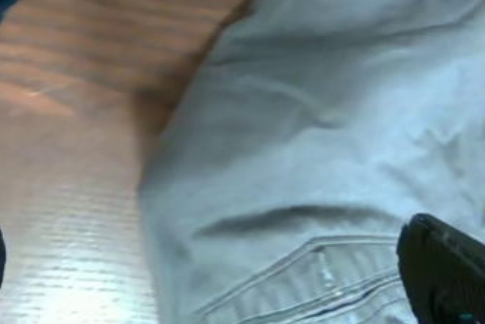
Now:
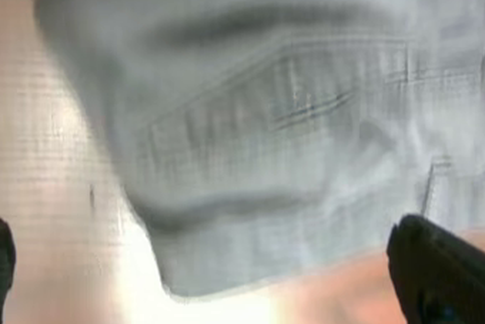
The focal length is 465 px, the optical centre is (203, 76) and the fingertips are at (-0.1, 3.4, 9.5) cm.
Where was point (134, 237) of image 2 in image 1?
out of view
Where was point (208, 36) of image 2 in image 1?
[256, 230]
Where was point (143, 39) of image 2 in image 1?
[205, 231]
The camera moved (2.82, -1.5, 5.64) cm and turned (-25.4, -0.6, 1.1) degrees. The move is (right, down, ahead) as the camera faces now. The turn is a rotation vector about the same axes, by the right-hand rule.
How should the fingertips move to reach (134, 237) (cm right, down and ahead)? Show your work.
Match in image 1: out of view, so can't triangulate
Depth by eye ≈ 23.7 cm
Right of the camera = (x − centre x) × depth ÷ focal length = (134 − 203) × 23.7 ÷ 465 = -3.5 cm
Down from the camera = (y − centre y) × depth ÷ focal length = (237 − 76) × 23.7 ÷ 465 = 8.2 cm
From the fingertips = (right, down, depth) − fingertips = (-3.5, 8.2, 23.7) − (-0.1, 3.4, 9.5) = (-3.4, 4.8, 14.2) cm
Would the fingertips close on that exact spot? no
